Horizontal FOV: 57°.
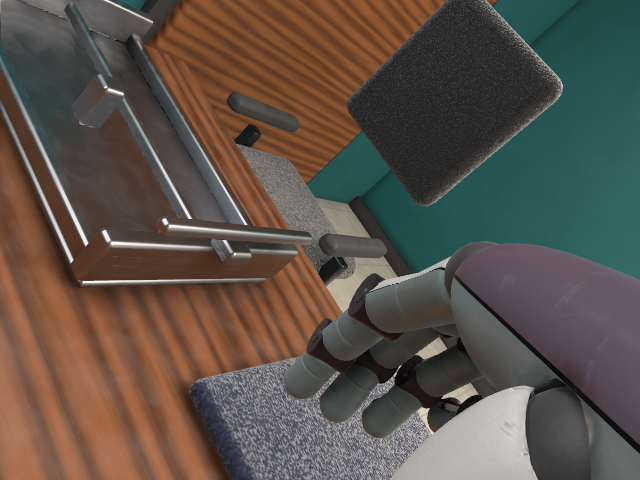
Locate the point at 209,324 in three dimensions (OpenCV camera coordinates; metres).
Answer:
(-0.168, 0.129, 0.901)

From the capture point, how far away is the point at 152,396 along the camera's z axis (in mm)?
729

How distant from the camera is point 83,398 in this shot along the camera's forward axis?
656 millimetres

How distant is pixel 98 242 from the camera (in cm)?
71.6

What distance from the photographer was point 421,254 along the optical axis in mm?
3866

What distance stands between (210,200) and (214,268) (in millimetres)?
238

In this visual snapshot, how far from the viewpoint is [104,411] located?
665mm

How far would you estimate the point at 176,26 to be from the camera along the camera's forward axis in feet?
6.308

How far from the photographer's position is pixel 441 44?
5.996 feet

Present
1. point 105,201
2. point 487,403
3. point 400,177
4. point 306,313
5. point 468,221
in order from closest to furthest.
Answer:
point 487,403 → point 105,201 → point 306,313 → point 400,177 → point 468,221

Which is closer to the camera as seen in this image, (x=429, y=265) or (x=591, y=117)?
(x=591, y=117)

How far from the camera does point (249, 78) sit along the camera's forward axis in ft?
7.639

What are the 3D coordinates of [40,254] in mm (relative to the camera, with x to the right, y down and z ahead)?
(-353, 18, 747)

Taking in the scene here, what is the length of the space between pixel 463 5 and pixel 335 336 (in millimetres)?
1819

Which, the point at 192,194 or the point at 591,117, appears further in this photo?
the point at 591,117

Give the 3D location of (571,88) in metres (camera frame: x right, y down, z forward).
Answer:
(1.461, -0.880, 3.438)

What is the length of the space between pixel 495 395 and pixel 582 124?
3.692m

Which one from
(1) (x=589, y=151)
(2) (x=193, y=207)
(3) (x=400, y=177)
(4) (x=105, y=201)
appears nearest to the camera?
(4) (x=105, y=201)

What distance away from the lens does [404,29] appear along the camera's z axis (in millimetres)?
2615

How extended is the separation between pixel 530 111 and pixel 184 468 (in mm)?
1409

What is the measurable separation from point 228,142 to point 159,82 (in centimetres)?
22.9

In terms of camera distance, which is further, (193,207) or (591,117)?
(591,117)

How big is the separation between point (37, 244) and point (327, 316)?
595mm
